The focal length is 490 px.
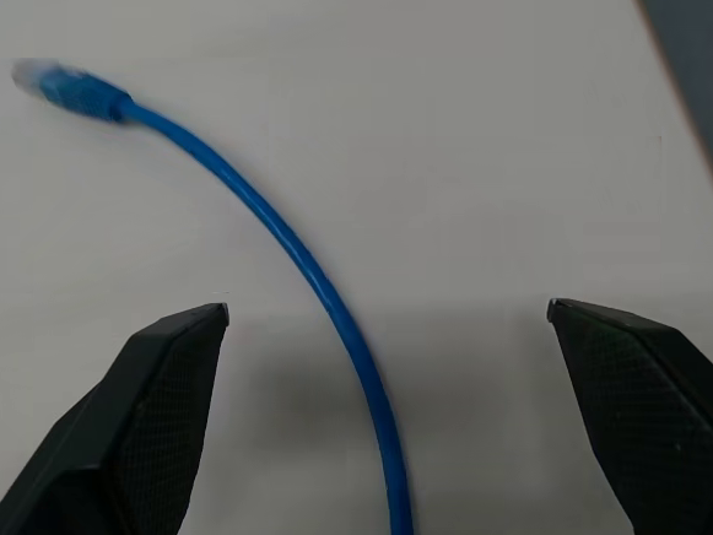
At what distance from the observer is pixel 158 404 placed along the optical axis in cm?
6.6

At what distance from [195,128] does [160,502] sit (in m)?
0.11

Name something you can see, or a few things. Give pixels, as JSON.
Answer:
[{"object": "cable", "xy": [311, 274]}]

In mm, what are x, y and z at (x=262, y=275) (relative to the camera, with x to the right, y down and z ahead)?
(-24, 2, 122)

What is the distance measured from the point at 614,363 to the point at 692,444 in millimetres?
19

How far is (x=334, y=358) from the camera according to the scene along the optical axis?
0.383 feet

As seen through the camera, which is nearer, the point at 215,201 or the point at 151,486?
the point at 151,486

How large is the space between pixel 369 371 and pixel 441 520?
1.37 inches

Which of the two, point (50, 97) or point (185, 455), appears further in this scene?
point (50, 97)

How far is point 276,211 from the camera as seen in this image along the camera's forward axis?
5.09 inches

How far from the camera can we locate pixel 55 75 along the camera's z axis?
143 millimetres

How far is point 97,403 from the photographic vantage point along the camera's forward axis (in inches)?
2.43

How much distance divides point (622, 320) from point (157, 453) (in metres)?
0.07

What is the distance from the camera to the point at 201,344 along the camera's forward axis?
3.34 inches

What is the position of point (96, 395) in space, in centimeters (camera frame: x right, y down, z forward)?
(-3.5, 1.7, 6.3)

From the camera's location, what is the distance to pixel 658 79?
14.1cm

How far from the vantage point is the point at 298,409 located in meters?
0.11

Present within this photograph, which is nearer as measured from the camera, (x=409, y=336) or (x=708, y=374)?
(x=708, y=374)
